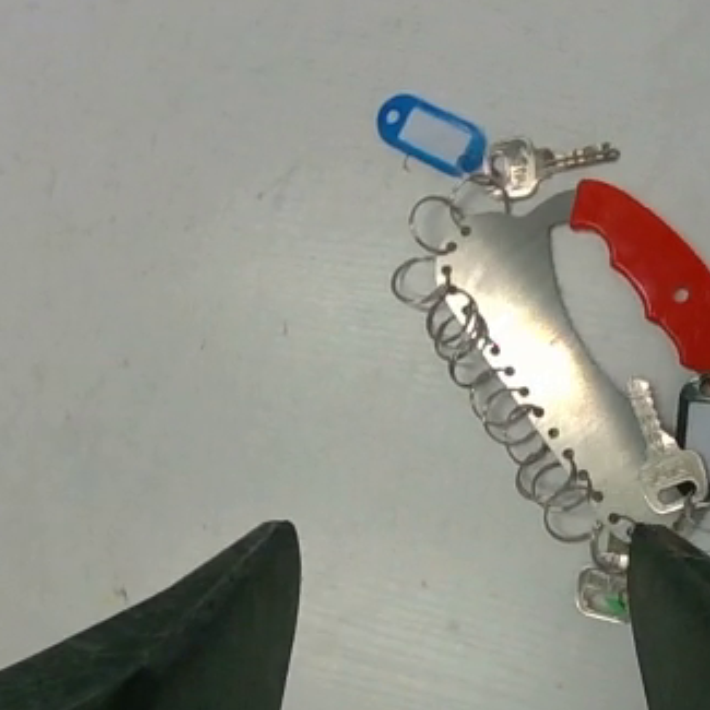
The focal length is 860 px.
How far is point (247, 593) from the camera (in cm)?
11.8
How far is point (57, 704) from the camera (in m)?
0.07
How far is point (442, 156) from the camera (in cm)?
35.1
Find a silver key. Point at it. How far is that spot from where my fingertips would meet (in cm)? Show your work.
Where the fingertips would meet: at (461, 540), depth ≈ 14.9 cm
Silver key: at (669, 468), depth ≈ 33.0 cm
Ahead = object depth - fingertip depth = 33.0 - 14.9 = 18.1 cm
Right of the fingertips ≈ 7.6 cm
Down from the fingertips ≈ -0.5 cm
Distance = sqrt(ahead^2 + right^2 + down^2) = sqrt(18.1^2 + 7.6^2 + (-0.5)^2) = 19.6 cm
